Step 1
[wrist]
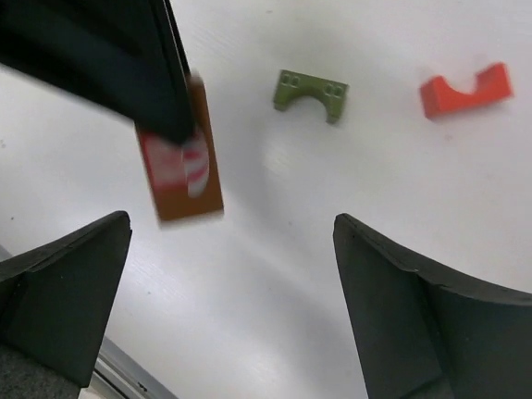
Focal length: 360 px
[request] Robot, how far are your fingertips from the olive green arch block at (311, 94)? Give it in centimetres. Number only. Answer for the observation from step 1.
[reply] 21.3
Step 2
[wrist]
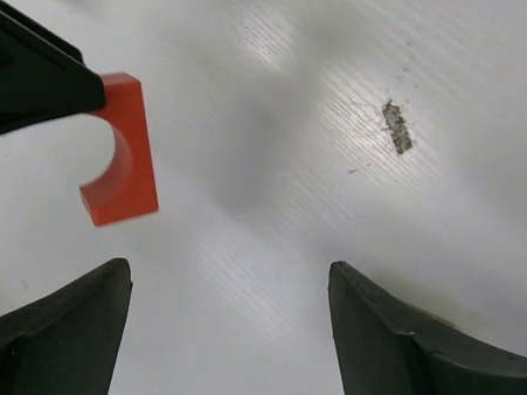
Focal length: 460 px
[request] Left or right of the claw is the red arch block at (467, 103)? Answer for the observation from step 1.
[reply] right
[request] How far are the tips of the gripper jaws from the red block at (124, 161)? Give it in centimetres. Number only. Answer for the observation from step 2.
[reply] 8.2
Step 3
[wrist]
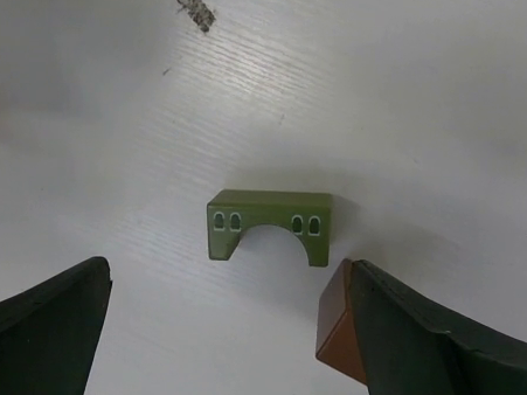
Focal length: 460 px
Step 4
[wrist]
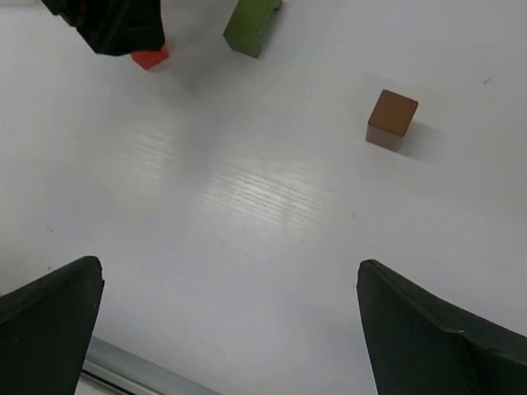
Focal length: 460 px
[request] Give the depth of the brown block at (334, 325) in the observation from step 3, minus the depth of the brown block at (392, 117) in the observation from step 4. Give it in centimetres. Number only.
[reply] -15.2
